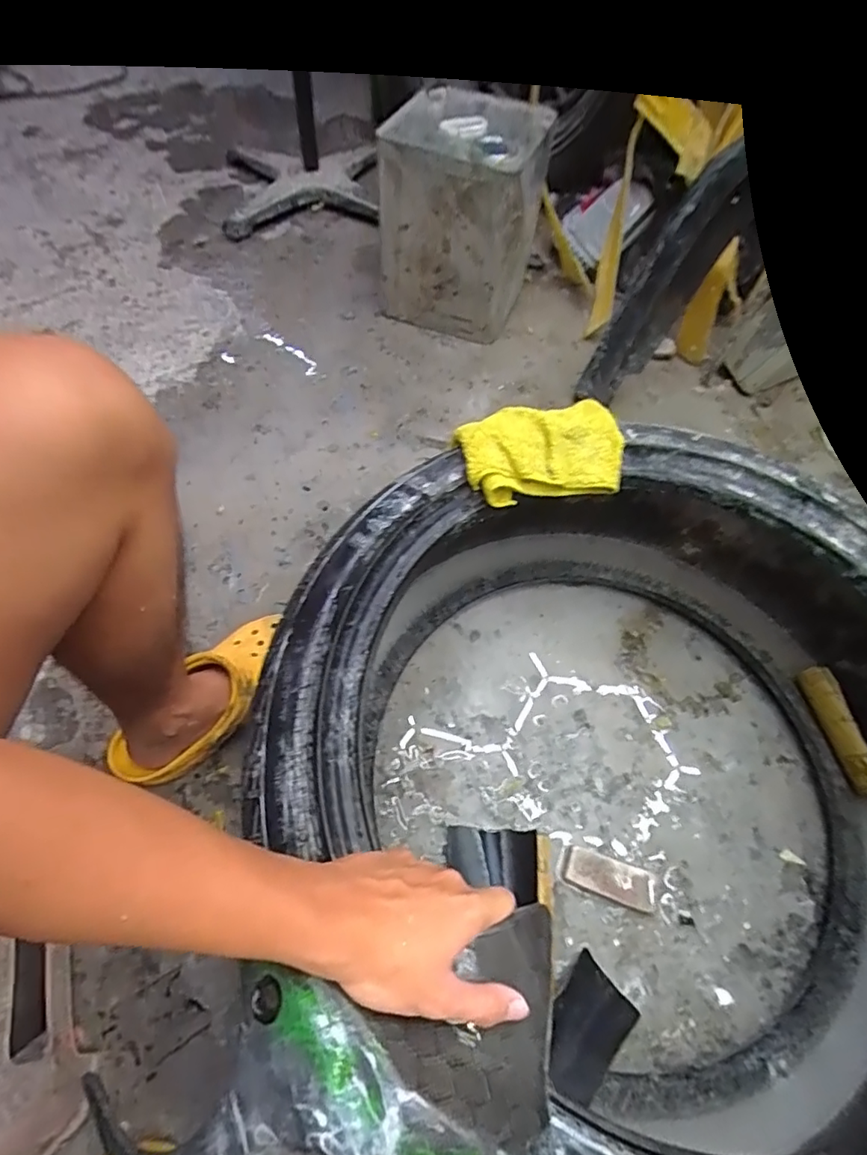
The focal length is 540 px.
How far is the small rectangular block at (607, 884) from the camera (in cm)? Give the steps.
Edges: (561, 861), (655, 897)
Real size ≈ 10.7 cm
Apparent size = √((655 − 561)² + (897 − 861)²) = 101 px
Depth = focal length × real size ÷ apparent size = 540 × 10.7 ÷ 101 = 57.2 cm
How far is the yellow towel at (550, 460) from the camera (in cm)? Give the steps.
Edges: (464, 463), (625, 441)
Real size ≈ 16.5 cm
Apparent size = √((625 − 464)² + (463 − 441)²) = 162 px
Depth = focal length × real size ÷ apparent size = 540 × 16.5 ÷ 162 = 55.0 cm
